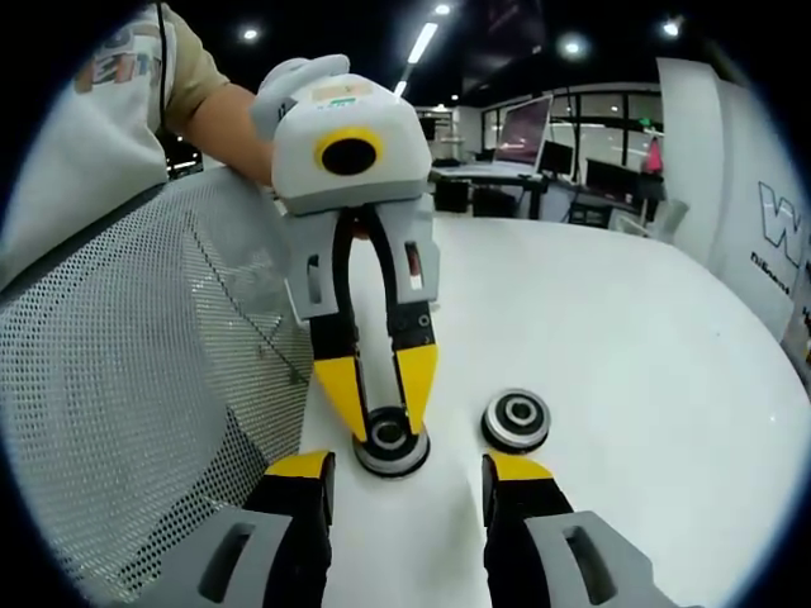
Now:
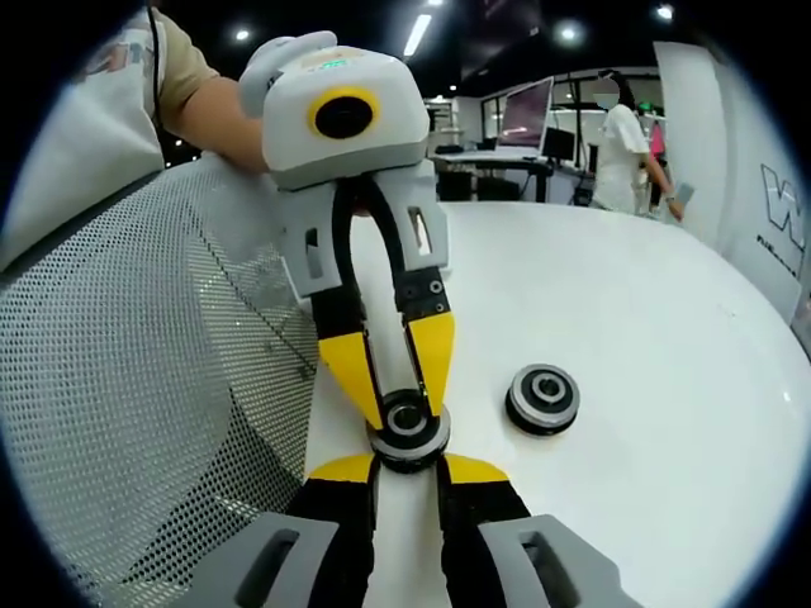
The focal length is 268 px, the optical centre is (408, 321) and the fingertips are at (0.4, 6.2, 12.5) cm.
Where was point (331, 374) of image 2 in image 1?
[324, 392]
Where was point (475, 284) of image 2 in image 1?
[463, 305]
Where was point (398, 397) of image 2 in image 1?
[382, 413]
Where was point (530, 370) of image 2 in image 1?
[505, 394]
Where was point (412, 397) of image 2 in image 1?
[395, 414]
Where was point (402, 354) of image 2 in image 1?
[389, 374]
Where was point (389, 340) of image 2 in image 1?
[378, 360]
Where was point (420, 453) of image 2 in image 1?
[399, 465]
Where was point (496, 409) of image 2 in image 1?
[472, 427]
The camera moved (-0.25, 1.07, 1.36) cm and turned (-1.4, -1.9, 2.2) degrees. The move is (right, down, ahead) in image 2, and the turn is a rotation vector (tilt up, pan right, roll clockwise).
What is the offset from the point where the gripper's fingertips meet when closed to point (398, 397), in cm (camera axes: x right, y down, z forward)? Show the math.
Match in image 1: (382, 413)
Lens distortion: too large to triangulate
Depth by eye ≈ 13.6 cm
Right of the camera = (x - centre x) · depth / focal length = (398 - 408) · 13.6 / 268 = -0.5 cm
Down from the camera = (y - centre y) · depth / focal length = (397 - 321) · 13.6 / 268 = 3.9 cm
From the fingertips = (right, down, depth) - fingertips = (-0.5, 3.9, 13.6) - (0.4, 6.2, 12.5) = (-0.9, -2.3, 1.1) cm
Between the fingers? no
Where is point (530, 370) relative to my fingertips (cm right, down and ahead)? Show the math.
Match in image 1: (505, 394)
Lens distortion: too large to triangulate
Depth by eye ≈ 14.1 cm
Right of the camera ≈ 7.0 cm
Down from the camera ≈ 2.8 cm
From the fingertips = (right, down, depth) - fingertips = (7.0, 2.8, 14.1) - (0.4, 6.2, 12.5) = (6.6, -3.4, 1.6) cm
Between the fingers? no
